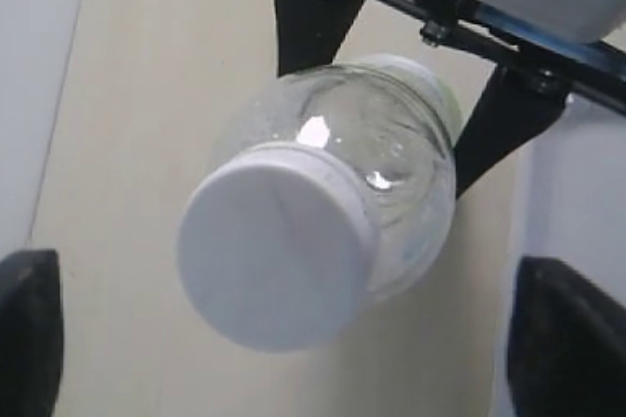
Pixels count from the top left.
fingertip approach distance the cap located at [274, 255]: 28 millimeters.
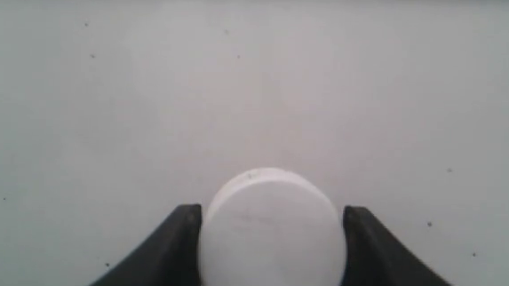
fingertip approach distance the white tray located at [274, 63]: 39 millimeters.
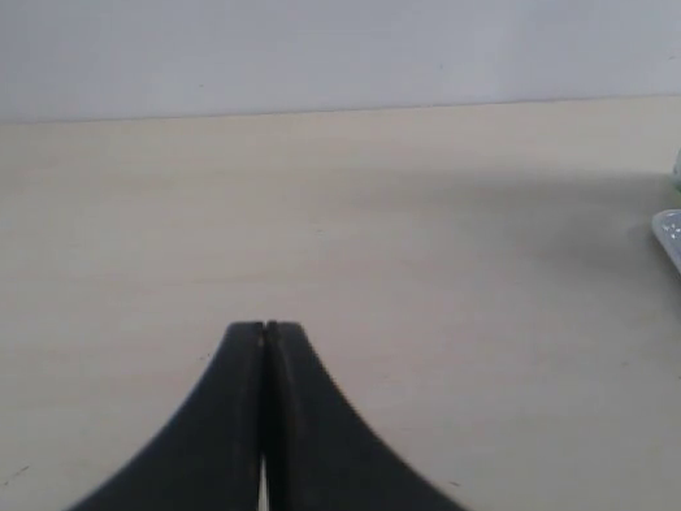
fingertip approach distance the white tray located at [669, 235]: 318 millimeters.
